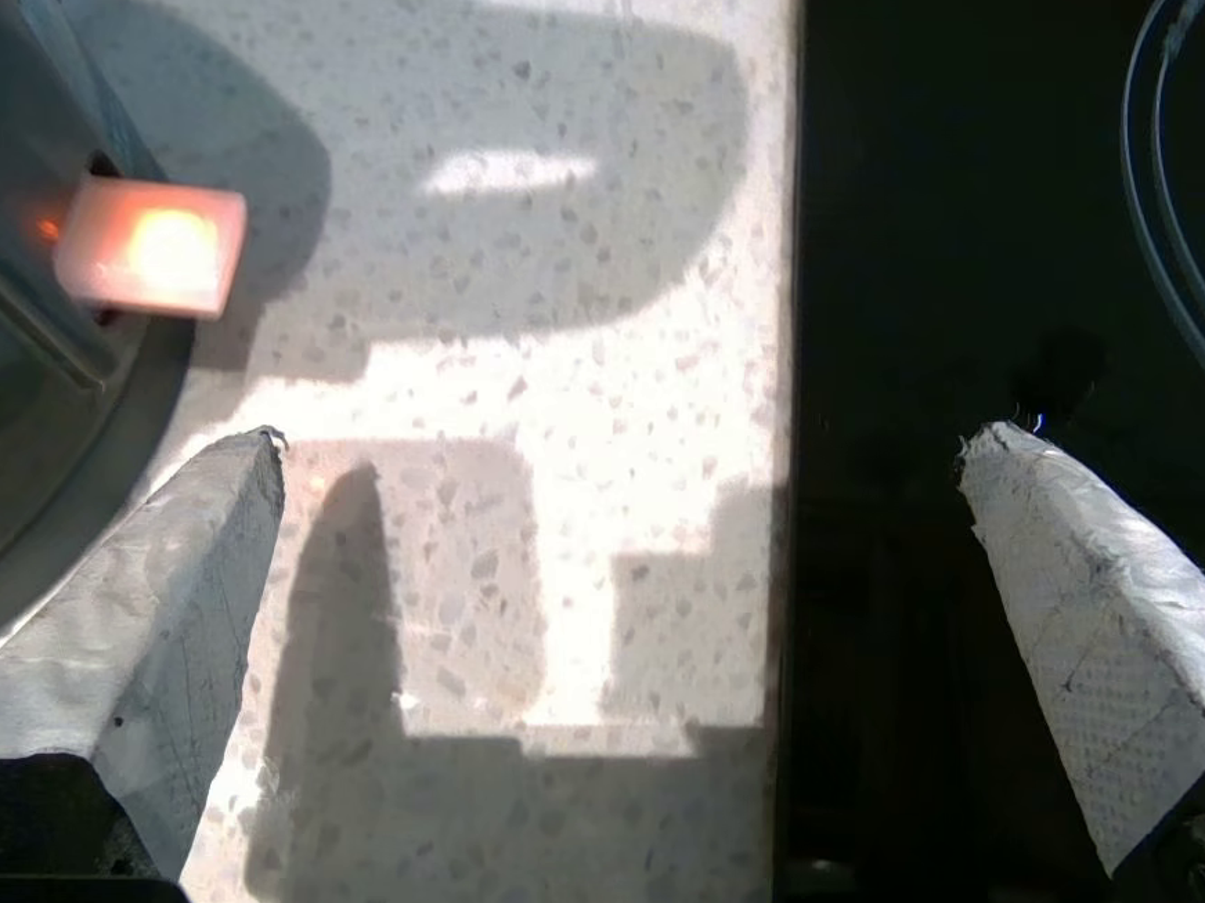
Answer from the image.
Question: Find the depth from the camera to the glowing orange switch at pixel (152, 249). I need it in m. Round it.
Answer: 0.12 metres

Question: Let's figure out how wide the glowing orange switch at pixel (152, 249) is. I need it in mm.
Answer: 25 millimetres

